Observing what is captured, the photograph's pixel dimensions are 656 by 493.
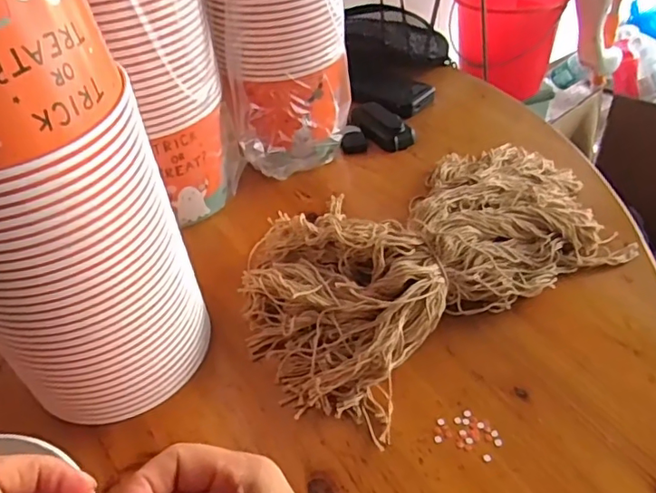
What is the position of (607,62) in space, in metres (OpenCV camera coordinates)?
(0.806, -0.531, 1.553)

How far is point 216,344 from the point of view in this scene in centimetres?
51.7

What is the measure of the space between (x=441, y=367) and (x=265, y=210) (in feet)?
0.97

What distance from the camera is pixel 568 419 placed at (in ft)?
1.41

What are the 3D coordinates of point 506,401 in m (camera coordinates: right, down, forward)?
(0.146, 0.127, 0.443)

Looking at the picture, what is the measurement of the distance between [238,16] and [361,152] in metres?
0.25

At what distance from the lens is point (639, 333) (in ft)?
1.59

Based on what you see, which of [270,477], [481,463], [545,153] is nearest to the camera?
[270,477]

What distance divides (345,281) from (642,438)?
10.41 inches

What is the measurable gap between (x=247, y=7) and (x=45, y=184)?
30.1 cm

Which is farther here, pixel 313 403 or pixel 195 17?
pixel 195 17

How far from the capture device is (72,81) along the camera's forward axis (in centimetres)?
30.6

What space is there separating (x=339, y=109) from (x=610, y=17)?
3.708ft

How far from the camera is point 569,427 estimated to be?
42.3cm

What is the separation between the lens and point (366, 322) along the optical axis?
0.47 meters

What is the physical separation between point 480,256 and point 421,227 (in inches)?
2.42

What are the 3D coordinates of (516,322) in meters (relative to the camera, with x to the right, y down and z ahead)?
(0.176, 0.071, 0.503)

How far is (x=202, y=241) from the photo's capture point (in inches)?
24.67

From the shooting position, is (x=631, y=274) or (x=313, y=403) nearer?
(x=313, y=403)

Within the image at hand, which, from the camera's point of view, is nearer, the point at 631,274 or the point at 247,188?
the point at 631,274

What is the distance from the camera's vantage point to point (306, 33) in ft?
1.95

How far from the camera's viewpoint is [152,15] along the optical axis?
0.47 metres

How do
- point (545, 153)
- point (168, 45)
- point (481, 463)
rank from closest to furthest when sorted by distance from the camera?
point (481, 463) < point (168, 45) < point (545, 153)
